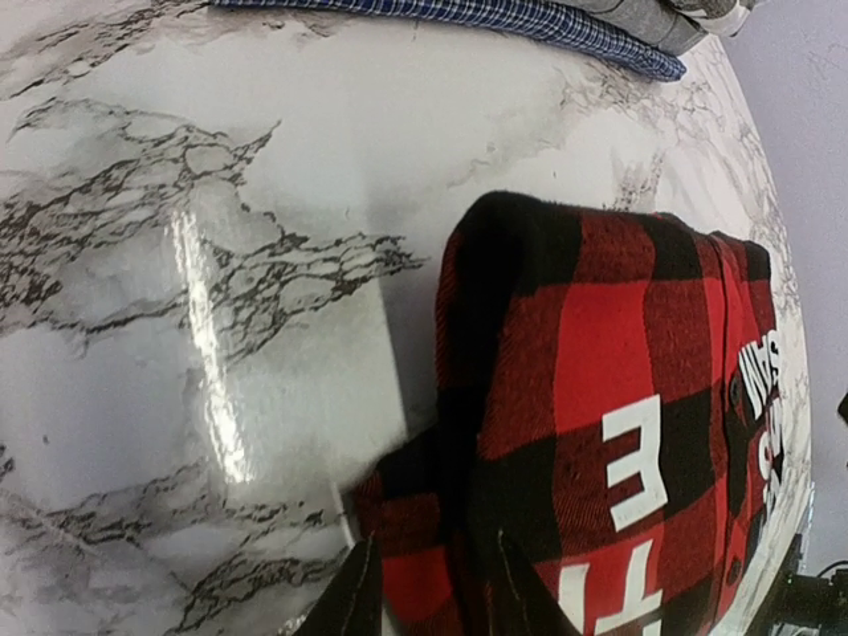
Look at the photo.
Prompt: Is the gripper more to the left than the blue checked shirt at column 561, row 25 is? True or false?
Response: True

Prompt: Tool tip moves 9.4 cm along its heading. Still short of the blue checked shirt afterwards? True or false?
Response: True

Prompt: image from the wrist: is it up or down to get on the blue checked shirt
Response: Up

